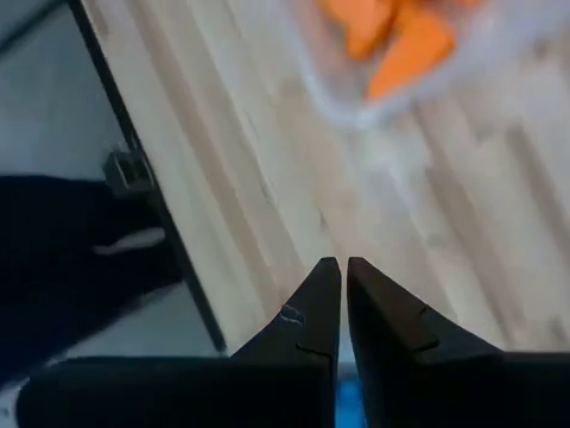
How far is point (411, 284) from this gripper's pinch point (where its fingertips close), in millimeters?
318

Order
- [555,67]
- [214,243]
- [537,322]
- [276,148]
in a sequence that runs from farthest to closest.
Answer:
[214,243] → [276,148] → [537,322] → [555,67]

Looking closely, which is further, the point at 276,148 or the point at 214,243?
the point at 214,243

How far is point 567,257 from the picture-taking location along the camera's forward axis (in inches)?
13.41

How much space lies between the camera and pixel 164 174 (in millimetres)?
503

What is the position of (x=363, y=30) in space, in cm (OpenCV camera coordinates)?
(7.5, -17.3, 35.7)

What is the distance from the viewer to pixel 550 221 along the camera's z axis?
0.34m

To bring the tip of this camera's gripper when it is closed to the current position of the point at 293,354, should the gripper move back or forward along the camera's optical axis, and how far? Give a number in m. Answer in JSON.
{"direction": "back", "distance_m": 0.050}

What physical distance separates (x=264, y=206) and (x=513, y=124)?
27.3cm

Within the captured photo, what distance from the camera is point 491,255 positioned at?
366 mm

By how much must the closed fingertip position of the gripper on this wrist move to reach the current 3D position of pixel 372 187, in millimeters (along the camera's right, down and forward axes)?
(74, -46, 296)

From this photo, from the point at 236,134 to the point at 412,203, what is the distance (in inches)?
8.49

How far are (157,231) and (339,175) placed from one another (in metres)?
0.26

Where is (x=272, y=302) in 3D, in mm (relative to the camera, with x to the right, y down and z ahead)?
(-14, 106, 465)

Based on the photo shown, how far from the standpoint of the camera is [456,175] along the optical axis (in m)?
0.37

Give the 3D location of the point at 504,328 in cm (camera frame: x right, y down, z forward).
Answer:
(21.9, 11.5, 36.9)

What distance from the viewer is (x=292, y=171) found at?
436 mm

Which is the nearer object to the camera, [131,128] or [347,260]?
[347,260]

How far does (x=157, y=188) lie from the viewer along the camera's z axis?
50.7 centimetres

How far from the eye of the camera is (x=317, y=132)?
1.377 ft

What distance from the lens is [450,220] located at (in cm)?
37.7

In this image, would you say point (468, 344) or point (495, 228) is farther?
point (495, 228)

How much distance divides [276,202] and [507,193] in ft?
0.80

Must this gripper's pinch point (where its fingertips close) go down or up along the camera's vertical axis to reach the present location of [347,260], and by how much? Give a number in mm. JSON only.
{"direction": "down", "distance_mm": 34}

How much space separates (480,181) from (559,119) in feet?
0.28

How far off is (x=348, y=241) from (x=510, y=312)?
176 mm

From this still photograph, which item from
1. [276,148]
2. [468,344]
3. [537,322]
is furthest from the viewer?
[276,148]
